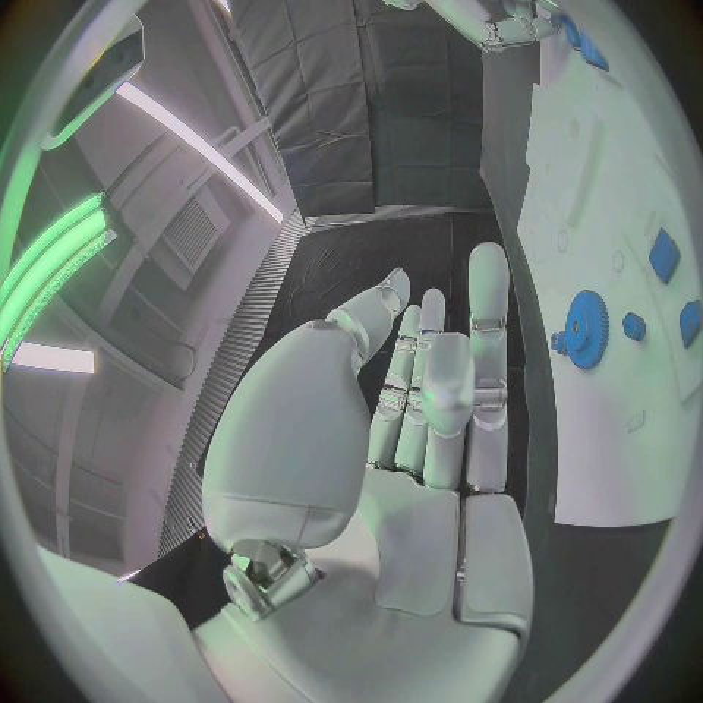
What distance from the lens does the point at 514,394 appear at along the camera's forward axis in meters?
0.63

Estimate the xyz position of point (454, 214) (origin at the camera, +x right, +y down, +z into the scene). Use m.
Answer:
(0.600, -0.672, 1.009)

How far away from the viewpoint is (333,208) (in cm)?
122.5

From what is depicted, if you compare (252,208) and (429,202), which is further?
(252,208)

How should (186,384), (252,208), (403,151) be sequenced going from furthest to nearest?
(252,208)
(186,384)
(403,151)

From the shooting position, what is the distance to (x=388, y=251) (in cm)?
103.9

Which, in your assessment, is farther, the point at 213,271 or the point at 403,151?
the point at 213,271

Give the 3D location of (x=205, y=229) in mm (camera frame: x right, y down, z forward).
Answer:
(-1314, -869, 1321)

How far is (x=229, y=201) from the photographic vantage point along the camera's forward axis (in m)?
1.59

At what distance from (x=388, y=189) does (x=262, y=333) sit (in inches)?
41.87

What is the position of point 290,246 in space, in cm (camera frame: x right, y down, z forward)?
(-52.0, -68.2, 145.9)

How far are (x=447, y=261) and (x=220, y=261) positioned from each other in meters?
1.77

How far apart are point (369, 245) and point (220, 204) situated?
162.1cm

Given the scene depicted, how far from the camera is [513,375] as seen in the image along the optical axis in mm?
657

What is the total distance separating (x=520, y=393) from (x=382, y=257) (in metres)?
0.85

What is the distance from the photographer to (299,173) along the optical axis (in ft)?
3.37

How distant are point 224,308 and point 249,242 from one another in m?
0.59

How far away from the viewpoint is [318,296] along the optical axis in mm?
1070

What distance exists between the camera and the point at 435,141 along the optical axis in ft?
2.42

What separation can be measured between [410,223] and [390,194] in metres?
0.20

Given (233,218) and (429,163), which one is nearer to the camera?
(429,163)

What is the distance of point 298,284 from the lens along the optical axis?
3.843 feet

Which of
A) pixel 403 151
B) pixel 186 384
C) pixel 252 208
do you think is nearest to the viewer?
pixel 403 151
